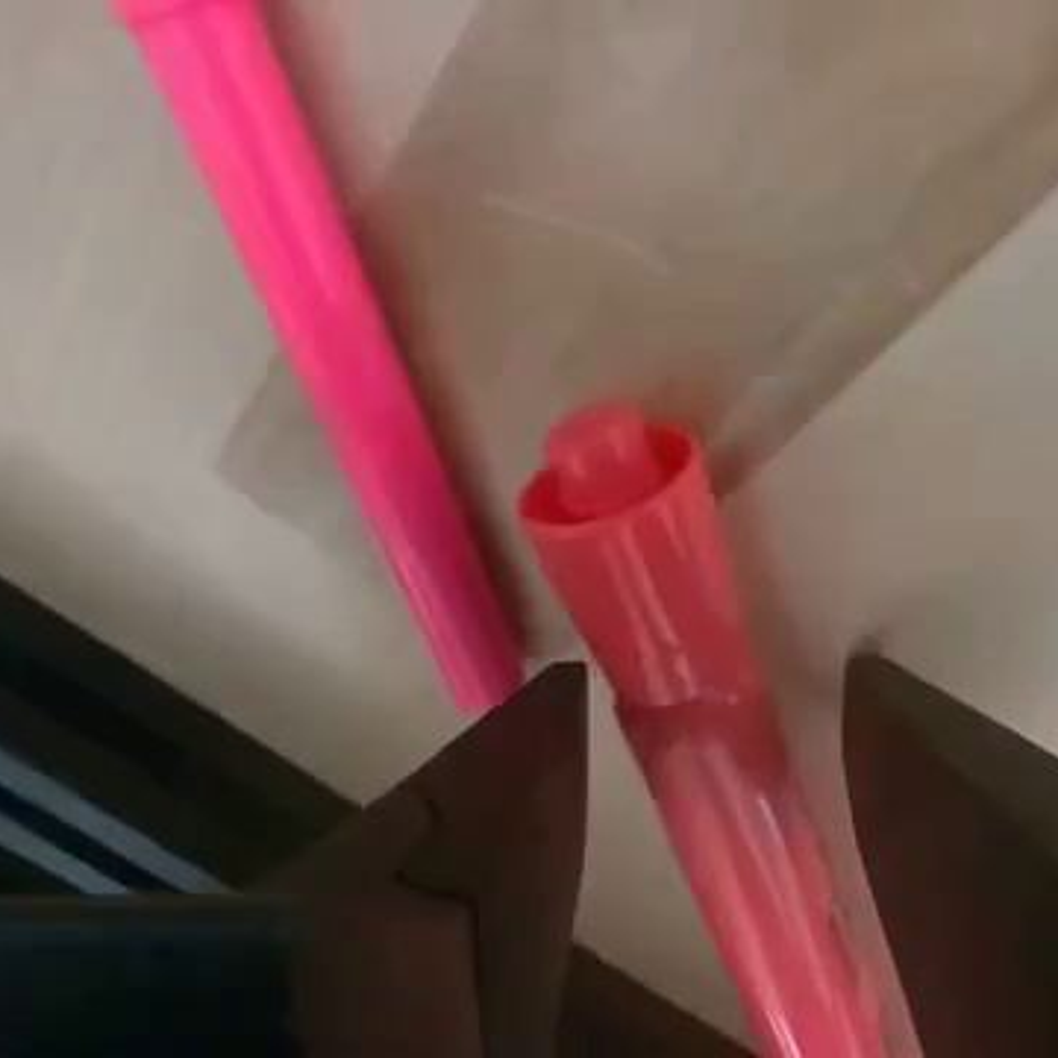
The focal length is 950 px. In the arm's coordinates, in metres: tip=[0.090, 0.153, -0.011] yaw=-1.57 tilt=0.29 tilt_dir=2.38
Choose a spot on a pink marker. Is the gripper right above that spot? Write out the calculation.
Pink marker: pixel (659, 589)
Going straight down, the gripper lands at: (726, 696)
Offset right in the picture ≈ -0.006 m
Offset up in the picture ≈ 0.022 m
Picture right, in the arm's axes = (cos(yaw), sin(yaw)) = (cos(-1.57), sin(-1.57)) = (0.001, -1.000)
Picture up, in the arm's axes = (-sin(yaw), cos(yaw)) = (1.000, 0.001)
Move = offset right * picture right + offset up * picture up = -0.006 * (0.001, -1.000) + 0.022 * (1.000, 0.001) = (0.022, 0.006) m
Goal = tip + move = (0.090, 0.153) + (0.022, 0.006) = (0.112, 0.159) m
Length of the move = sqrt(0.022^2 + 0.006^2) = 0.023 m
Lined up (within 0.02 m)? 0.023 >= 0.02, so no
